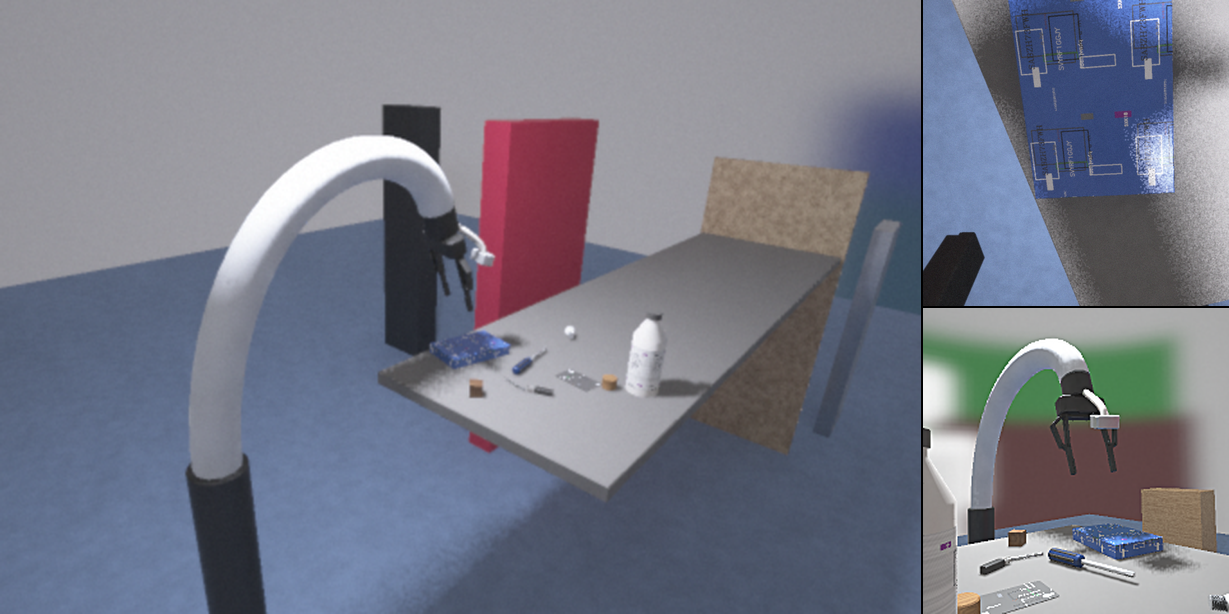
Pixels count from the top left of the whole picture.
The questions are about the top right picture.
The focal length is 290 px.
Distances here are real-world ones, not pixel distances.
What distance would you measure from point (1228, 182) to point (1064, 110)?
0.14m

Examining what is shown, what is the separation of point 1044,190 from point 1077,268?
8.6 cm

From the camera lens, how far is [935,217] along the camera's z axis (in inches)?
53.68

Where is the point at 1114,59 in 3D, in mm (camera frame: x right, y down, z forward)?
(25, -59, 184)

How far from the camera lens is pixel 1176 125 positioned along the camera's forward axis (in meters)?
0.21

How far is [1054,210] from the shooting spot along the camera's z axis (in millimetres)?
244

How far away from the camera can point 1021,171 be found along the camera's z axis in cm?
124.7

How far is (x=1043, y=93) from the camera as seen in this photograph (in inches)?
7.75

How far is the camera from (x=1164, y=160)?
196 mm

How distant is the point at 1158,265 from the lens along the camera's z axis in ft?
0.80

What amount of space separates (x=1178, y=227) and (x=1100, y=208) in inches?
2.56

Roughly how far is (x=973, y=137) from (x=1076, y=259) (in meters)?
1.08

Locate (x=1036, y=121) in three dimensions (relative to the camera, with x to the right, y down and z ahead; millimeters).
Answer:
(-26, -21, 202)

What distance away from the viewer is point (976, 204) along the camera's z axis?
131.7 centimetres

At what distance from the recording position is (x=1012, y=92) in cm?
22.4

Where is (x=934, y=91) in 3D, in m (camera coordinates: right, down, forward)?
(-0.554, -0.243, 1.215)
